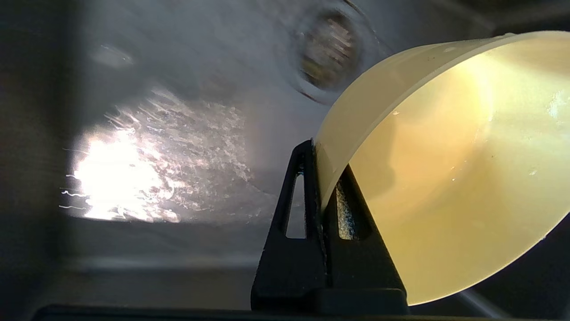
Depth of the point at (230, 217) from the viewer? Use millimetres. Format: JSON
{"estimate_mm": 336}

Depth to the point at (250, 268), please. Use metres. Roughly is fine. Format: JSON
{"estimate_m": 0.34}

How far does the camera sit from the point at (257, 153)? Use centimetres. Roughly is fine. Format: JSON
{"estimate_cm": 33}

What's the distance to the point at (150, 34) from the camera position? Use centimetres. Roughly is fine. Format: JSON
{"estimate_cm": 26}

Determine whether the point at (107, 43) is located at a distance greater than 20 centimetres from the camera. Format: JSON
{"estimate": true}

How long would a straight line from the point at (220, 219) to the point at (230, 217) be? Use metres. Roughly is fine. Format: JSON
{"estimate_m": 0.01}

